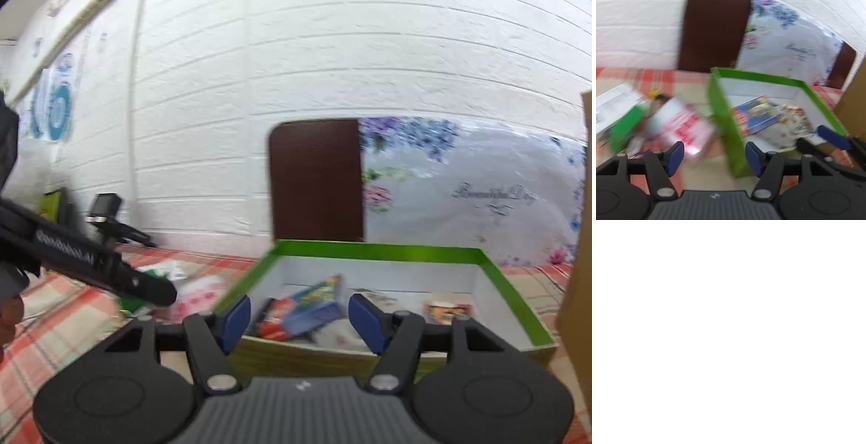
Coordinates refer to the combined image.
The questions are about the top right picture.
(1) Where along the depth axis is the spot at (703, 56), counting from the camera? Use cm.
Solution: 43.0 cm
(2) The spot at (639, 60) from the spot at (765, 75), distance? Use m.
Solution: 0.336 m
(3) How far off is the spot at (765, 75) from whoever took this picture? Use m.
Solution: 0.386 m
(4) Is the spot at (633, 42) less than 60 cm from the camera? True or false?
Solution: True
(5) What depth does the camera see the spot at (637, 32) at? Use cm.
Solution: 33.4 cm
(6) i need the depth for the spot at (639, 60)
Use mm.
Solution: 385 mm
